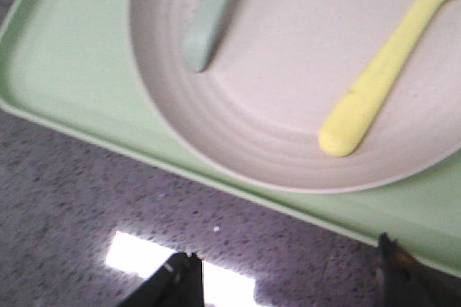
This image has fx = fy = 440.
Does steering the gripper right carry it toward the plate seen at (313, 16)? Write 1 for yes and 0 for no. 1
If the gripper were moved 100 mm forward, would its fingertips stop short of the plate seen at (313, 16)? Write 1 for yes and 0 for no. 1
